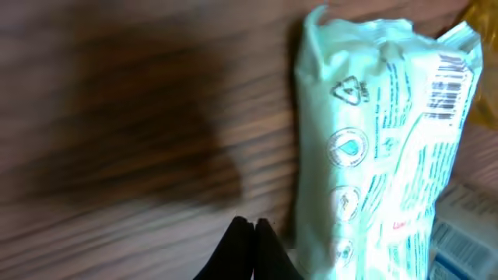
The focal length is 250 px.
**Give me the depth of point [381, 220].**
Its depth is about 3.7 inches.

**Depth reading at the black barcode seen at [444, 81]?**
Roughly 3.4 inches.

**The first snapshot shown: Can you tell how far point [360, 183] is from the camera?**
It's roughly 3.4 inches from the lens.

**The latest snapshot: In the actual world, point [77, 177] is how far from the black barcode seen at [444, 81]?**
My estimate is 5.1 inches.

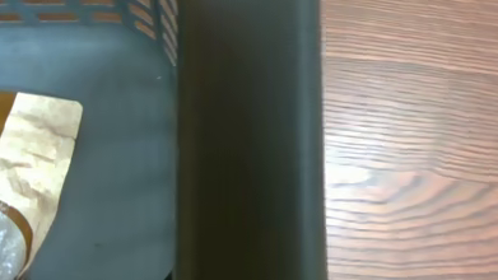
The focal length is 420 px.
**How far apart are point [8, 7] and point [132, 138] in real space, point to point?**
About 4.6 inches.

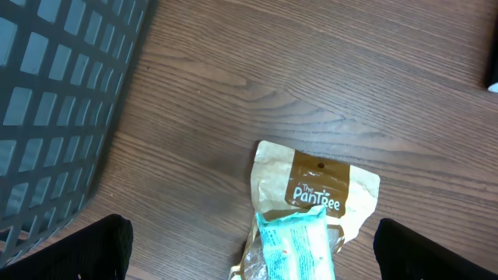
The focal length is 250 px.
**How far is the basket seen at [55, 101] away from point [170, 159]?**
6.2 inches

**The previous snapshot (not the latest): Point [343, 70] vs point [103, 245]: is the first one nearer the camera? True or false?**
False.

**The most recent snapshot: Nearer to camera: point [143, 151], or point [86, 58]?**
Point [86, 58] is nearer.

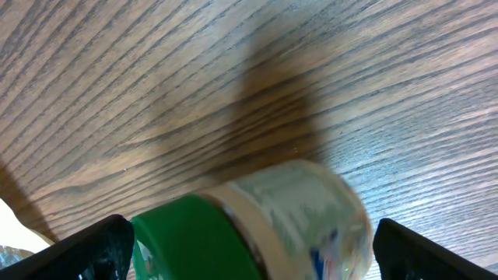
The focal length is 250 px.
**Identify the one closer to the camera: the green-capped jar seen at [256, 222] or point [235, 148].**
The nearer one is the green-capped jar seen at [256, 222].

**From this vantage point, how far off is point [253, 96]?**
5.2 inches.

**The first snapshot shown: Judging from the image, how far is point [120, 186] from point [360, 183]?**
It comes to 3.2 inches.

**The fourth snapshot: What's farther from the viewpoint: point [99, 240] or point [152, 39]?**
Point [152, 39], it's more distant.

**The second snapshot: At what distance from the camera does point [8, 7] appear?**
It's 10.3 inches away.

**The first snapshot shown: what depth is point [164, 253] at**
4.0 inches, roughly.

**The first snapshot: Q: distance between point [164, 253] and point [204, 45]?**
~3.2 inches

